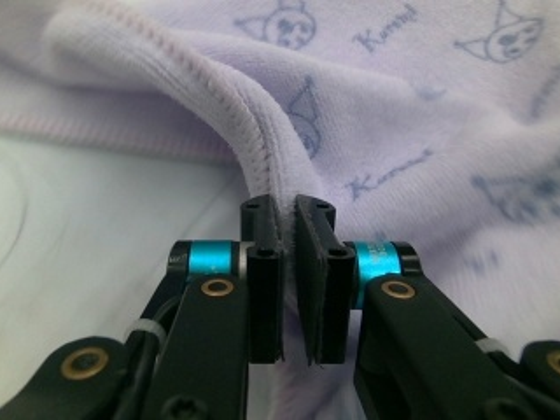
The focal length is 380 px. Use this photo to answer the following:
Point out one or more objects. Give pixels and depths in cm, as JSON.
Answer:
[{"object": "purple towel", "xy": [436, 105], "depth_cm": 13.5}]

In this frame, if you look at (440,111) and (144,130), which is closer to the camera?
(144,130)

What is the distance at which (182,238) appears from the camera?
0.380 ft

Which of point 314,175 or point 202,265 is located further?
point 314,175

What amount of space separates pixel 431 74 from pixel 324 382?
0.113 meters

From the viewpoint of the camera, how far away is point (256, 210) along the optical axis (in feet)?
0.291

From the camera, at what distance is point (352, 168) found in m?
0.116

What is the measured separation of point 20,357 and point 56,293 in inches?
0.73

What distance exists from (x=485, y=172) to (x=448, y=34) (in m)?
0.067

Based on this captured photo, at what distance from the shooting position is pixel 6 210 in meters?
0.108

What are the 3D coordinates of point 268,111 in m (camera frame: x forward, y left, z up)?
(0.098, 0.003, 0.026)

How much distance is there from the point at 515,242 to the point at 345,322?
66 mm

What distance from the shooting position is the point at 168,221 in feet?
0.384

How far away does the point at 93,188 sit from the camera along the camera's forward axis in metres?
0.116

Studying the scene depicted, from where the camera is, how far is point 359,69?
0.442ft

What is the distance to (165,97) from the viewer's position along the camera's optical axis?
0.336ft

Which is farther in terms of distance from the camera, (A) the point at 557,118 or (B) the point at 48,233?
(A) the point at 557,118

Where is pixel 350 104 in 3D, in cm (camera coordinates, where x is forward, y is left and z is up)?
(12.3, -2.2, 3.4)
